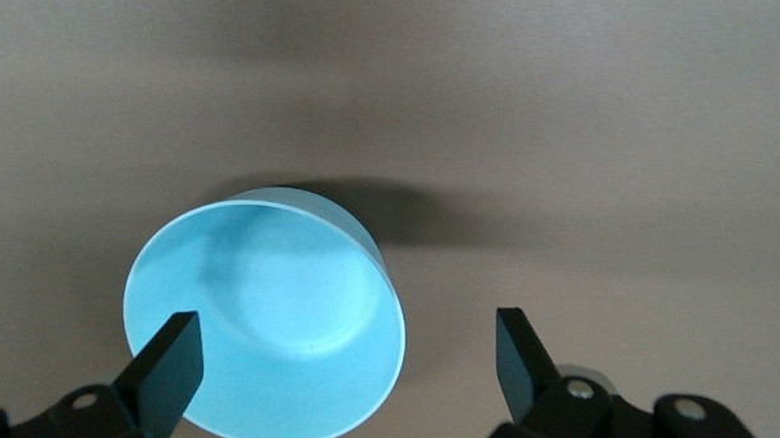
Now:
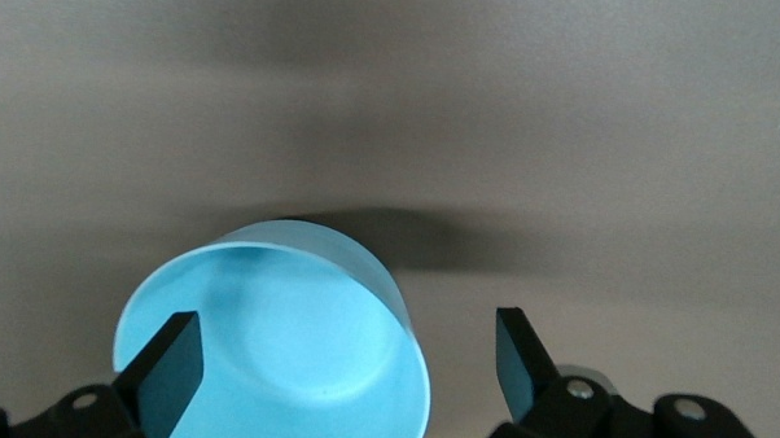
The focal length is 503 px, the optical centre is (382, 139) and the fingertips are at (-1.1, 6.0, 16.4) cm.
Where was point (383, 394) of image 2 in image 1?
[364, 346]
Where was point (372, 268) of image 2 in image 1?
[356, 228]
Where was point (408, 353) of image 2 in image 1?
[388, 308]
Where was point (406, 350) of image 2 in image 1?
[386, 305]
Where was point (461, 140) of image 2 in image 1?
[447, 125]
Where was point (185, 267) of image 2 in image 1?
[187, 228]
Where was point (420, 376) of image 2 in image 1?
[398, 328]
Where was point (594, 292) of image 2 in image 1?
[574, 263]
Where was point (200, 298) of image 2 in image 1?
[198, 259]
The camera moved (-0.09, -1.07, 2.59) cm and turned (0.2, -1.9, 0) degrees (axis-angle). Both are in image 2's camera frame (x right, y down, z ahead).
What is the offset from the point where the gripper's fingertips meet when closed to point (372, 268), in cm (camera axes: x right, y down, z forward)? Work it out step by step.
In image 1: (356, 228)
Lens distortion: small
With the camera's turn undone = (356, 228) rotated by (-0.2, 1.9, 0) degrees = (373, 230)
Disparity in y = 230 - 268 = -38 px
Pixels from centre = 230 - 139 = 91 px
Depth = (focal length × move down - pixels from centre × move ahead) / disparity = (503 × (-1.07) - 91 × 2.59) / (-38) = (-538.21 - 235.69) / (-38) = -773.9 / (-38) = 20.4 cm
Right of the camera = (x - centre x) × depth / focal length = (372 - 382) × 20.4 / 503 = -0.4 cm
Down from the camera = (y - centre y) × depth / focal length = (268 - 139) × 20.4 / 503 = 5.2 cm
Offset = (right, down, depth) - fingertips = (-0.4, 5.2, 20.4) - (-1.1, 6.0, 16.4) = (0.7, -0.8, 4.0) cm
Between the fingers? no
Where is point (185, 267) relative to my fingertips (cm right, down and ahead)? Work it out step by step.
In image 1: (187, 228)
Lens distortion: small
With the camera's turn undone = (187, 228) rotated by (-0.2, 1.9, 0) degrees = (206, 229)
Disparity in y = 229 - 267 = -38 px
Pixels from centre = 229 - 139 = 90 px
Depth = (focal length × move down - pixels from centre × move ahead) / disparity = (503 × (-1.07) - 90 × 2.59) / (-38) = (-538.21 - 233.1) / (-38) = -771.31 / (-38) = 20.3 cm
Right of the camera = (x - centre x) × depth / focal length = (185 - 382) × 20.3 / 503 = -8.0 cm
Down from the camera = (y - centre y) × depth / focal length = (267 - 139) × 20.3 / 503 = 5.2 cm
Offset = (right, down, depth) - fingertips = (-8.0, 5.2, 20.3) - (-1.1, 6.0, 16.4) = (-6.9, -0.8, 3.9) cm
Between the fingers? no
